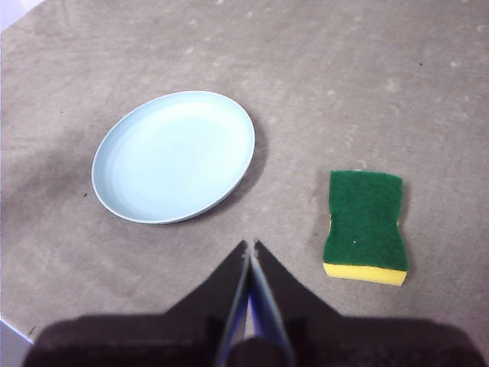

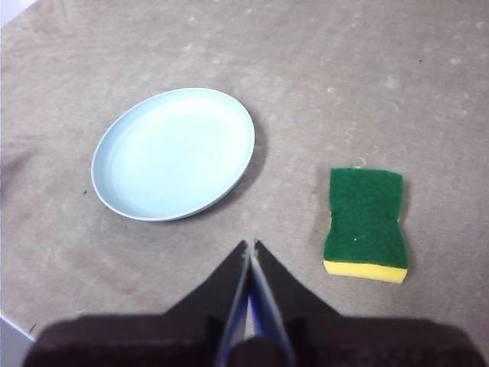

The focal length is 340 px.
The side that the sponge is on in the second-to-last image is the right.
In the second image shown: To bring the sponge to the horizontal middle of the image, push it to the left.
